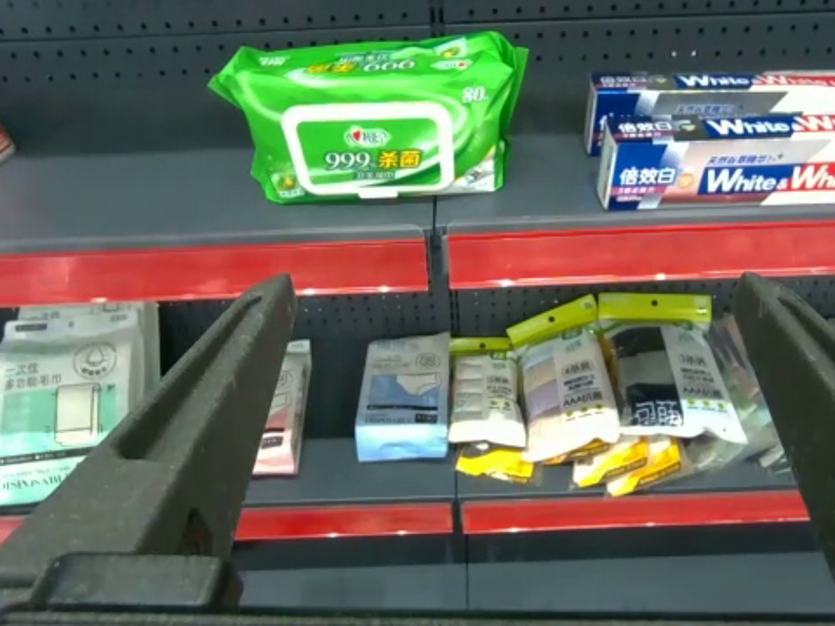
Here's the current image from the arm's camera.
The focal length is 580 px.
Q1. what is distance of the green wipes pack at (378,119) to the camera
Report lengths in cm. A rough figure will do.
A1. 39 centimeters

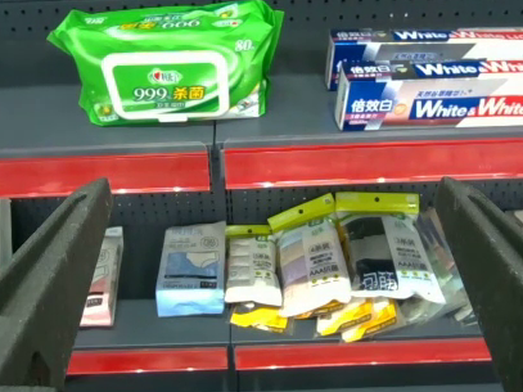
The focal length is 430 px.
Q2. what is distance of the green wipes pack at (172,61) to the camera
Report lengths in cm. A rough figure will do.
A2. 39 centimeters

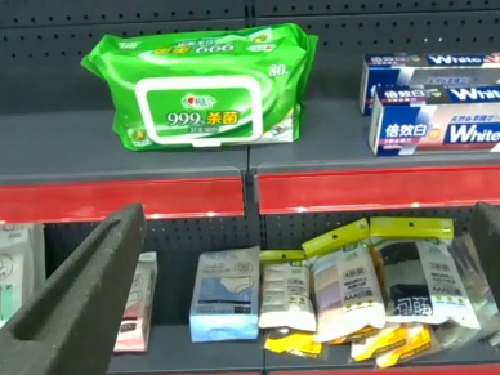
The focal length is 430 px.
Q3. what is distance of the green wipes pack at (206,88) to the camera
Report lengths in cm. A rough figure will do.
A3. 39 centimeters

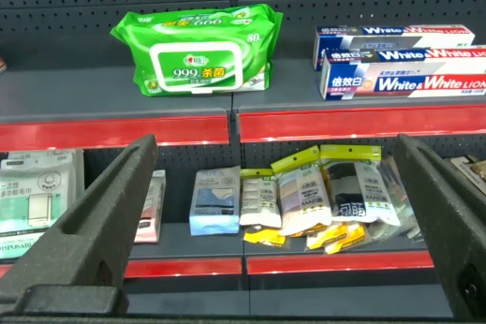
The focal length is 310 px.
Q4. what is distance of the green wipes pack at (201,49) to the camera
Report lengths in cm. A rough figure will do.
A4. 39 centimeters

